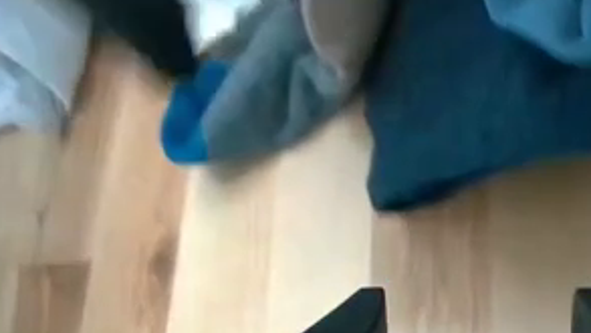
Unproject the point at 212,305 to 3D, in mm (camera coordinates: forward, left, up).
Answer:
(278, 33, -58)

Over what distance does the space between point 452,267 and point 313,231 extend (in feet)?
0.200

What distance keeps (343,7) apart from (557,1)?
0.070m

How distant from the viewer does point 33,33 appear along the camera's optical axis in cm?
33.5

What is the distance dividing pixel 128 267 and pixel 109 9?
194mm

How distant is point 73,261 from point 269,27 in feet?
0.456

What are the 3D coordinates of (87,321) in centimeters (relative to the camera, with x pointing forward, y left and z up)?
(30.1, 8.9, -6.8)

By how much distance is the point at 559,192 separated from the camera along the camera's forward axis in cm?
23.1

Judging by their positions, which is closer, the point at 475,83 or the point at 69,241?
the point at 475,83

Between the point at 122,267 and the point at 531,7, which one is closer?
the point at 531,7

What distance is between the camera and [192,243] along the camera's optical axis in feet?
0.964

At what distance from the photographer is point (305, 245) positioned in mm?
269

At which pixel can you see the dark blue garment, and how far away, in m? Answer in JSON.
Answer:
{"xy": [521, 109], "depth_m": 0.184}

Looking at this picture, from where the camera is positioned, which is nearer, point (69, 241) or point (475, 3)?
point (475, 3)

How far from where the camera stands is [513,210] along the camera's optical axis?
236mm

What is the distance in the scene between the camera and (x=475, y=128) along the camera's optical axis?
0.629ft

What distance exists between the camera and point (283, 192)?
284 millimetres

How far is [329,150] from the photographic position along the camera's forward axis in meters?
0.282
